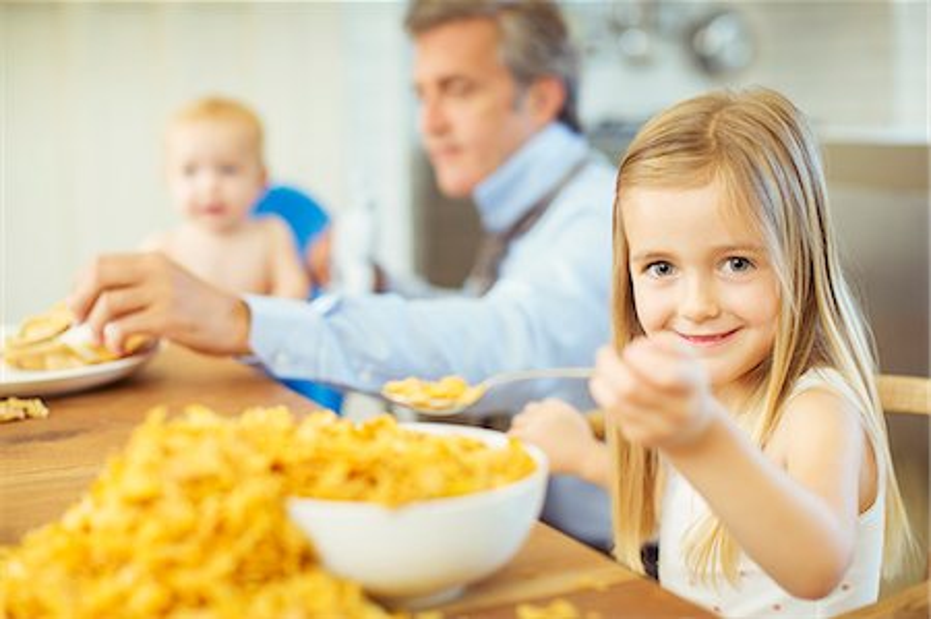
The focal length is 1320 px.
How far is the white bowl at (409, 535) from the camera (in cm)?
77.4
